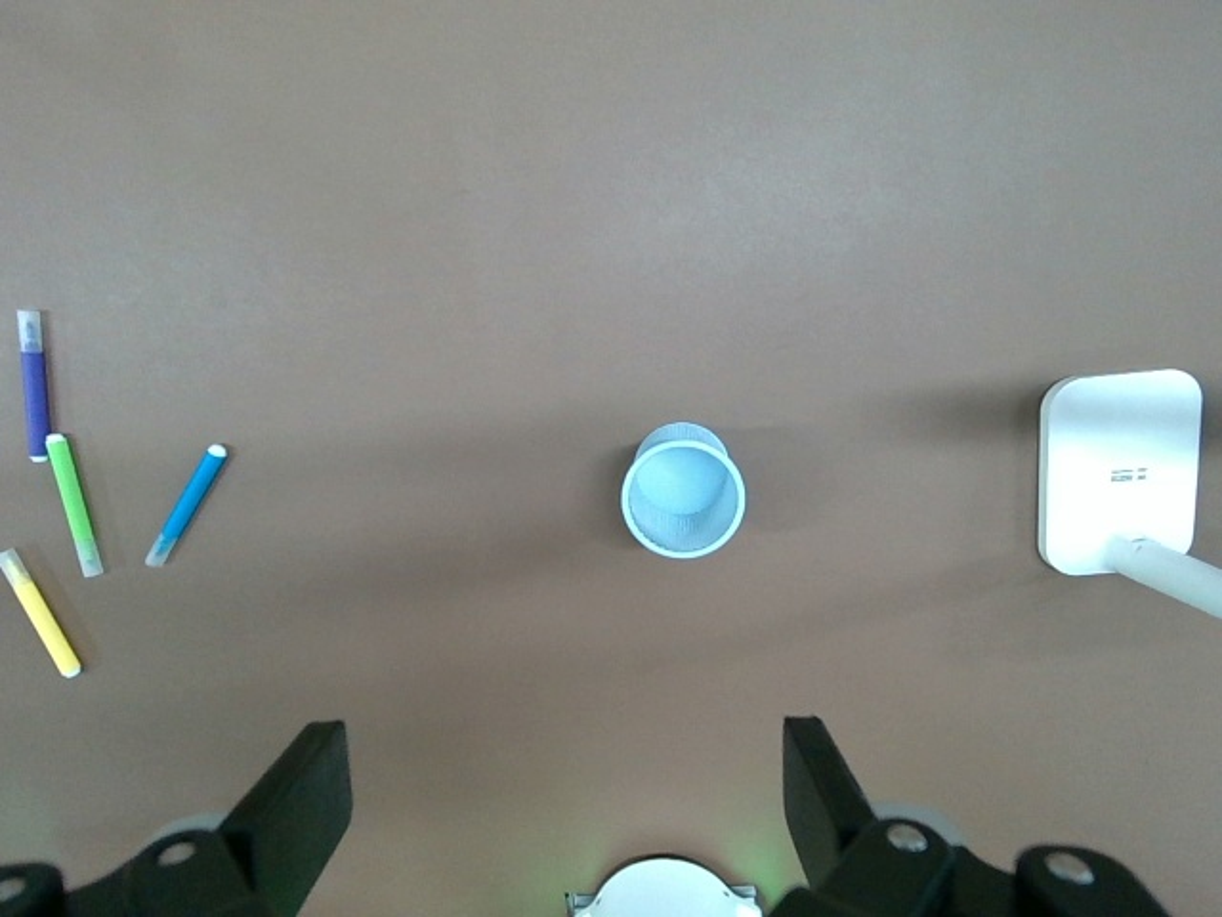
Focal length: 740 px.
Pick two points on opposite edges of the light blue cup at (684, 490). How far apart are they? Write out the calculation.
Physical span ≈ 9.4 cm
Endpoints: (637, 538), (726, 449)
Span in the image = √((726 − 637)² + (538 − 449)²) = 126 px
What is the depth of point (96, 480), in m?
0.665
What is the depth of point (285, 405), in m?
0.642
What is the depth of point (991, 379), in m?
0.607
